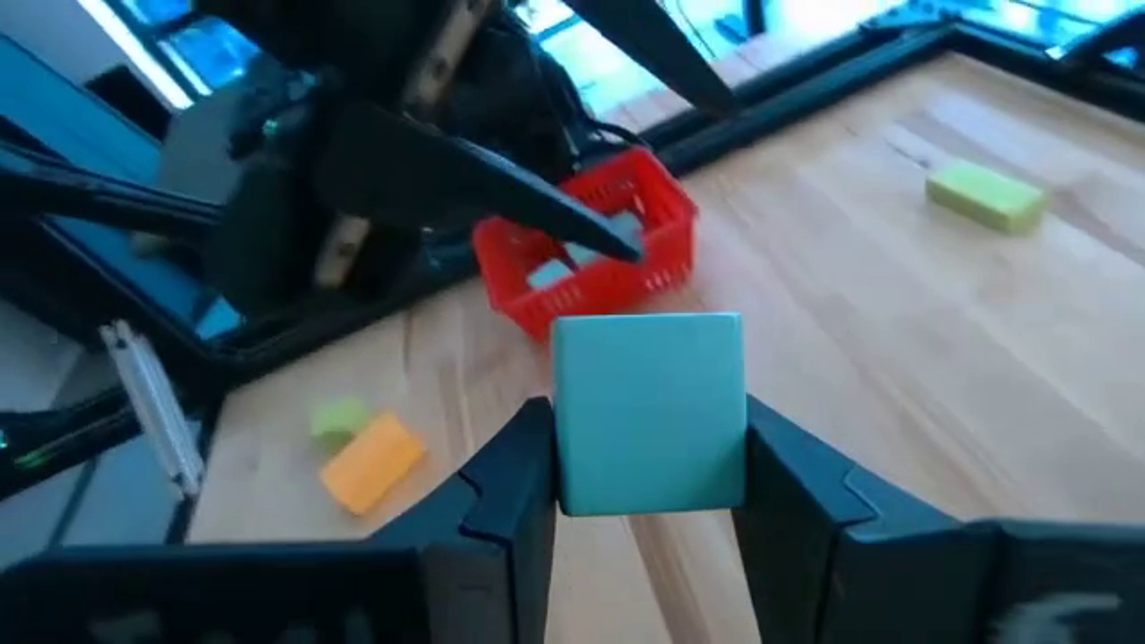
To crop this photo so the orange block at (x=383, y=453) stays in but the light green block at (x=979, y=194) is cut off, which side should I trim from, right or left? Right
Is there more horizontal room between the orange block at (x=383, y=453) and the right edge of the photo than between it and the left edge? Yes
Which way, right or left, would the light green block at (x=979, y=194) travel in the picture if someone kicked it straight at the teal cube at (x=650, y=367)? Left
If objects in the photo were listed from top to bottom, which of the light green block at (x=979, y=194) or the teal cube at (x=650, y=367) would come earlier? The light green block
